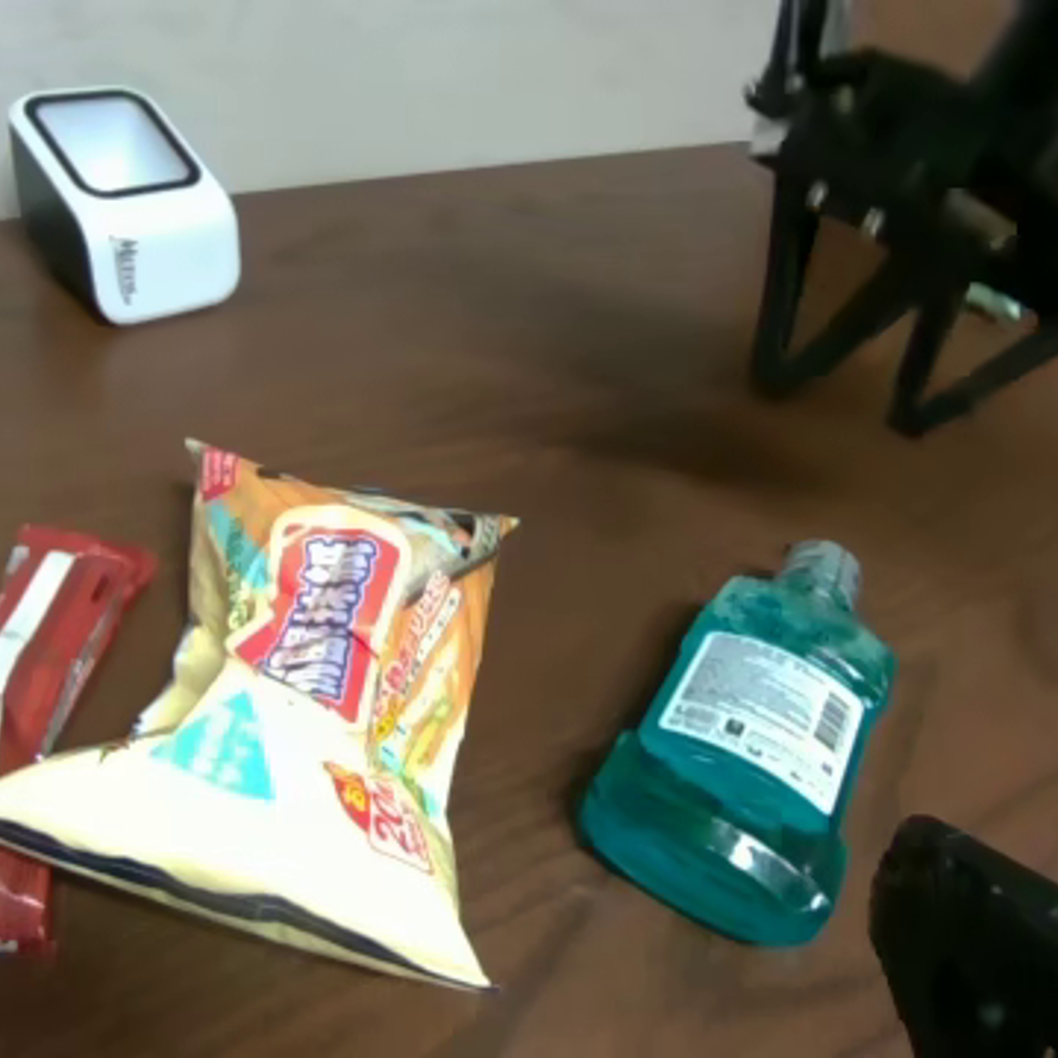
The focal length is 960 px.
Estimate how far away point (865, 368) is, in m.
0.612
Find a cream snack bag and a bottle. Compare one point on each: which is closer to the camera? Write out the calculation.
Cream snack bag: pixel (260, 812), depth ~ 23.9 cm
Bottle: pixel (715, 806), depth ~ 26.7 cm
Compare the depths: 23.9 < 26.7
Closer to the camera: cream snack bag
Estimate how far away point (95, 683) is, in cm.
33.2
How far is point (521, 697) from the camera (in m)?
0.354
